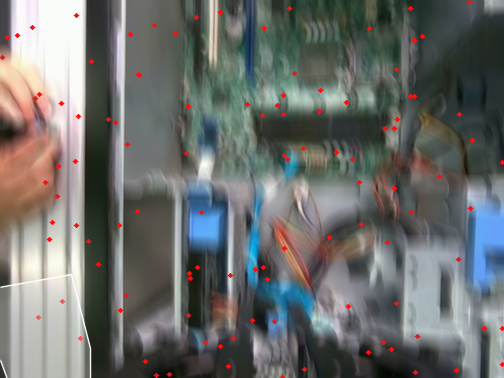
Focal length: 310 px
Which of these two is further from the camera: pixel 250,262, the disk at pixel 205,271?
pixel 250,262
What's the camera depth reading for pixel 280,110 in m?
0.353
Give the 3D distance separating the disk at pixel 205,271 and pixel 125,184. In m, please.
0.113
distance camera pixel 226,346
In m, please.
0.105
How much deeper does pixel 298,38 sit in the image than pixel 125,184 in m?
0.073
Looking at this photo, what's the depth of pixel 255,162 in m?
0.356
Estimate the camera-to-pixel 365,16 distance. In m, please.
0.328
